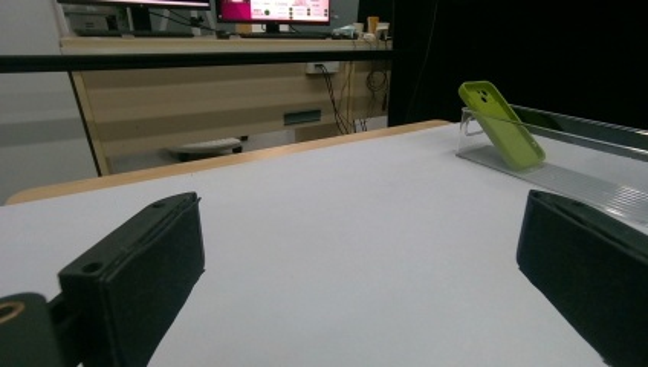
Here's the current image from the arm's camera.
### Does the spot at (x=301, y=219) appear deeper in the image than the case @ (x=503, y=123)? Reply YES or NO.
NO

### Please give distance of the case @ (x=503, y=123) from the spot at (x=421, y=289).
~29.6 cm

### Depth to the spot at (x=398, y=84), please.
It's 148.0 cm away.

### Does the gap between the lens and the spot at (x=421, y=289) exceed 40 cm? Reply YES or NO.
NO

### Which one is closer to the lens, the spot at (x=48, y=208) or the spot at (x=159, y=43), in this image?
The spot at (x=48, y=208), I think.

